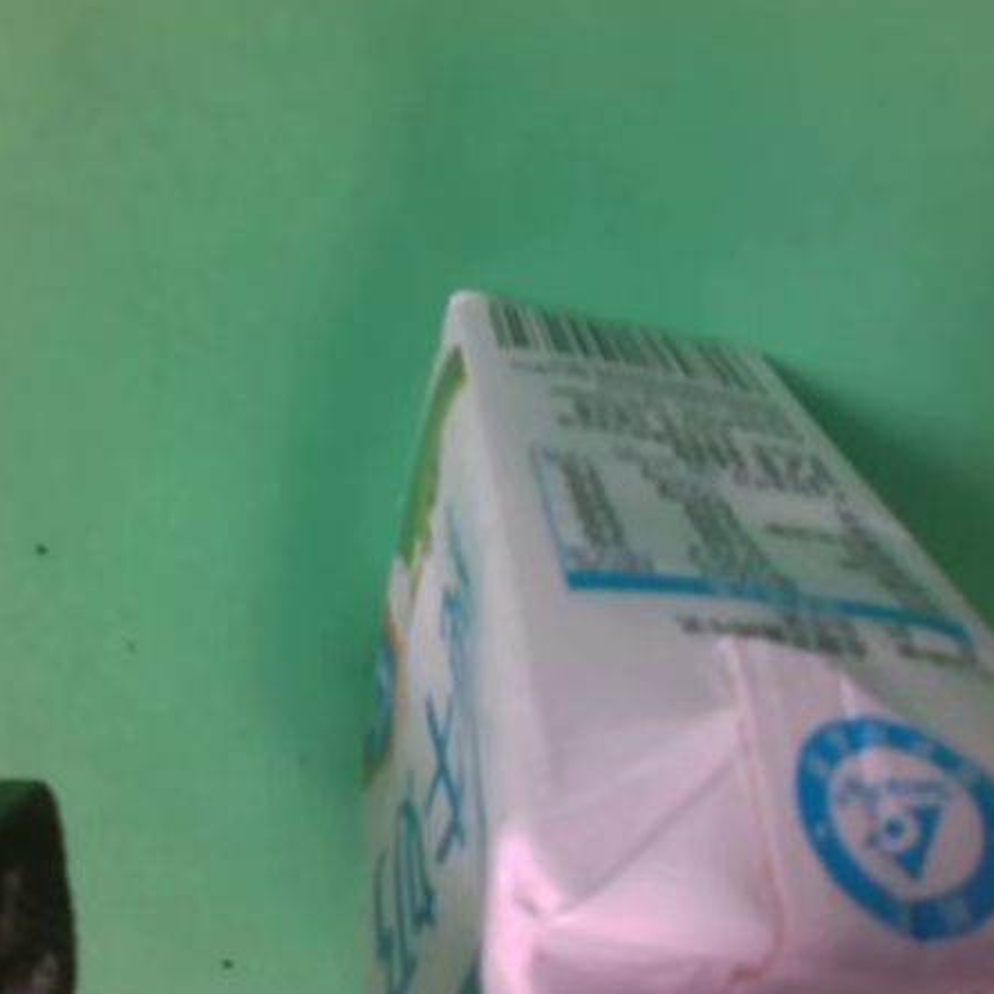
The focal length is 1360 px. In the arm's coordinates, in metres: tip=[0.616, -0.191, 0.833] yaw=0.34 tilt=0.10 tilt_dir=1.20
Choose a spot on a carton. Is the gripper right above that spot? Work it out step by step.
Carton: at (713, 708)
Where the gripper would land: (507, 553)
Offset right in the image ≈ 0.005 m
Offset up in the image ≈ 0.027 m, after correcting for the viewing angle (in raw pixels, the point is below the landing spot)
Image right, in the arm's axes = (cos(yaw), sin(yaw)) = (cos(0.34), sin(0.34)) = (0.943, 0.333)
Image up, in the arm's axes = (-sin(yaw), cos(yaw)) = (-0.333, 0.943)
Move = offset right × image right + offset up × image up = 0.005 × (0.943, 0.333) + 0.027 × (-0.333, 0.943) = (-0.004, 0.027) m
Target = tip + move = (0.616, -0.191) + (-0.004, 0.027) = (0.612, -0.164) m
Distance to move = √((-0.004)² + 0.027²) = 0.027 m
Lined up (within 0.02 m)? 0.027 ≥ 0.02, so no
